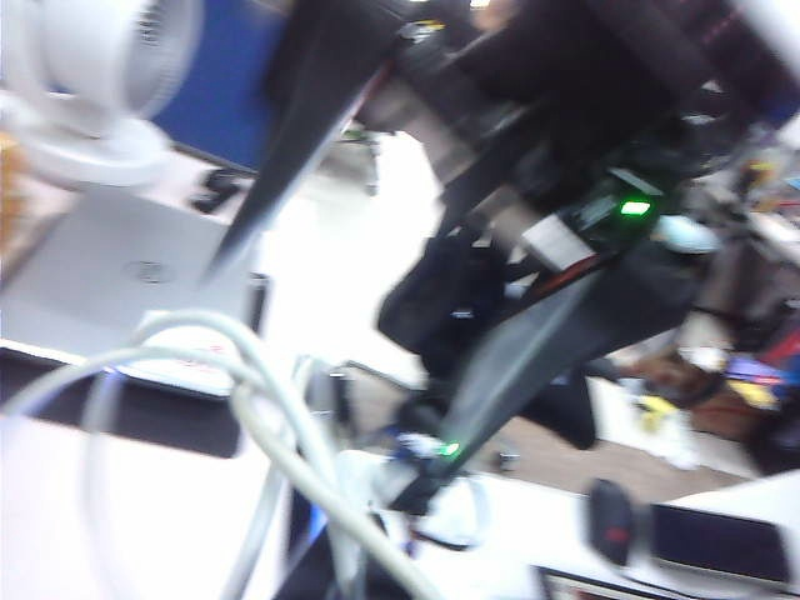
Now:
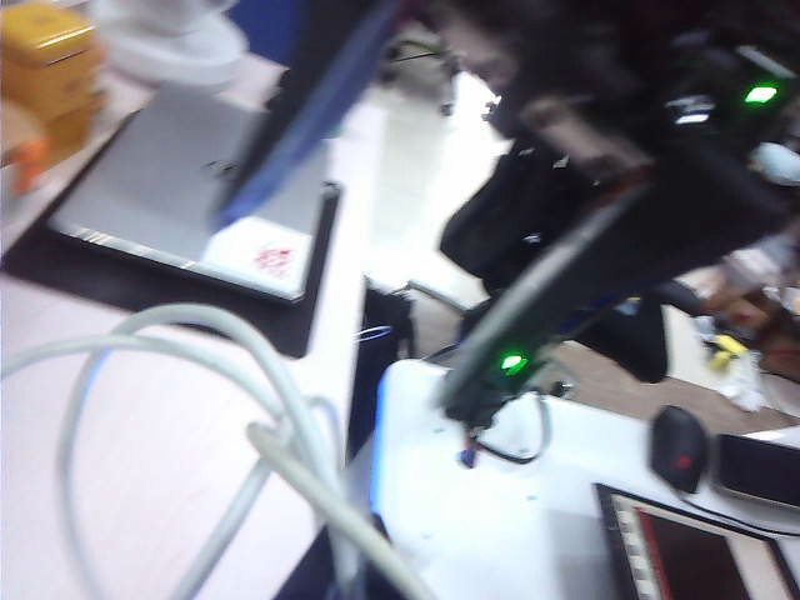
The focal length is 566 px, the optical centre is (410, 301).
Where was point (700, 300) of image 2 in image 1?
[618, 366]
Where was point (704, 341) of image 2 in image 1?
[633, 403]
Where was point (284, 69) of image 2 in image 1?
[211, 168]
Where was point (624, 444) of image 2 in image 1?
[561, 520]
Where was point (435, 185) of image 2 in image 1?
[369, 264]
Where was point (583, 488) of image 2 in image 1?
[522, 571]
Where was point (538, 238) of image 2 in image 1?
[469, 314]
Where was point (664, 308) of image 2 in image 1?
[587, 378]
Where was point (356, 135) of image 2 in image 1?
[286, 227]
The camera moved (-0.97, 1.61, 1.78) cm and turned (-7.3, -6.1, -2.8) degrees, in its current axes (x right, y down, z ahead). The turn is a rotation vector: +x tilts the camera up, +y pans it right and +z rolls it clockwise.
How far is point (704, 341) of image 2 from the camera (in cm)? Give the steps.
In image 1: (633, 403)
Lens distortion: small
Corrected for the turn = (633, 403) rotated by (7.3, 6.1, 2.8) degrees = (698, 345)
Shift in x = 698 - 704 = -6 px, too small to triangulate
Depth by eye: about 244.8 cm
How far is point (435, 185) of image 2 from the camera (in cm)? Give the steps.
In image 1: (369, 264)
Lens distortion: small
Corrected for the turn = (369, 264) rotated by (7.3, 6.1, 2.8) degrees = (433, 190)
Shift in y = 190 - 185 = 5 px, too small to triangulate
Depth by eye: about 233.1 cm
